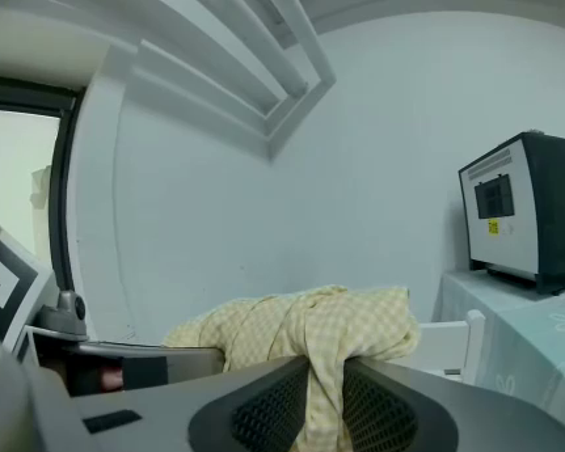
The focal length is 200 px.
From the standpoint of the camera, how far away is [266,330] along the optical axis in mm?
114

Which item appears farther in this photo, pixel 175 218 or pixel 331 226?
pixel 331 226

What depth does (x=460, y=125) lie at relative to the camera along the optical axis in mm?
754

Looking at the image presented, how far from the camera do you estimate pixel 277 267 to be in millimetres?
1189

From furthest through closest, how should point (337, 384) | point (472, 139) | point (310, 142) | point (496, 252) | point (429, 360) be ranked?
point (310, 142), point (472, 139), point (496, 252), point (429, 360), point (337, 384)

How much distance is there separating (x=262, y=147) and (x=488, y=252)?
1357 mm

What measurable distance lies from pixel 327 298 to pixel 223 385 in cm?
7.0

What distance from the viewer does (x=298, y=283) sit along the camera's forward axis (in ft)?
4.004

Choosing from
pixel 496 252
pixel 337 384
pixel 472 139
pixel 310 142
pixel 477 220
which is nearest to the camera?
pixel 337 384

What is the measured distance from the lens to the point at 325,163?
3.766ft

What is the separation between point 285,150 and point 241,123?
1.019ft

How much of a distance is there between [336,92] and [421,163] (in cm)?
68.7

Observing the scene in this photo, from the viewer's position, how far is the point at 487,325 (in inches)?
12.56

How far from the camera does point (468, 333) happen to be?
0.207 metres

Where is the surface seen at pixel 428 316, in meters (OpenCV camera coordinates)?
(0.775, 0.476, 0.805)

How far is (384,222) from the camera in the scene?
965 mm

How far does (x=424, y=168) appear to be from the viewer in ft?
2.829

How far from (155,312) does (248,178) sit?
31.61 inches

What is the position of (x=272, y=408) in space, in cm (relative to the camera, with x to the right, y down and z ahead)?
(-0.9, 7.7, 6.5)

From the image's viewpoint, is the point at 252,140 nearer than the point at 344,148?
No

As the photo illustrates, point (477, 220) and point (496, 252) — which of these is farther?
point (477, 220)

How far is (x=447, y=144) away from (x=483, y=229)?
0.530 metres

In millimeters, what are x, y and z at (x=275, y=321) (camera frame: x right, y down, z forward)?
(-6, 58, 113)
